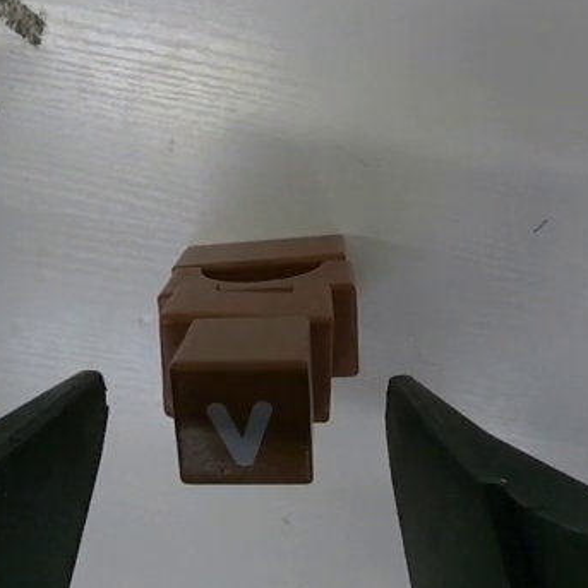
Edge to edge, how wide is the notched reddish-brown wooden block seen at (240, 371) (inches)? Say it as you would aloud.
one inch

